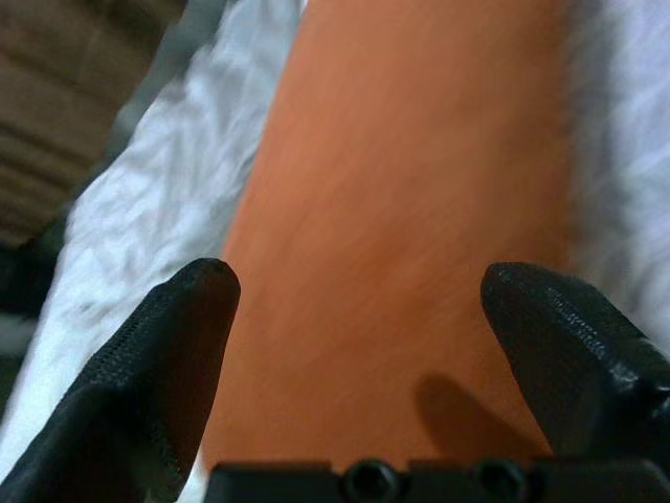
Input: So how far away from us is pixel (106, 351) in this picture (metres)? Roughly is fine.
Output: Approximately 0.07 metres.
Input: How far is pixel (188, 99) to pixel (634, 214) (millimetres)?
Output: Approximately 931 millimetres.
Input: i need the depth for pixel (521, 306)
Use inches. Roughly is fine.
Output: Approximately 3 inches.
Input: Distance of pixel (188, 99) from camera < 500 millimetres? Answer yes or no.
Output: No.
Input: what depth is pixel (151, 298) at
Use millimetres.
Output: Approximately 78 millimetres.
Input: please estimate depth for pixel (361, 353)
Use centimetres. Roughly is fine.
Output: Approximately 17 centimetres.
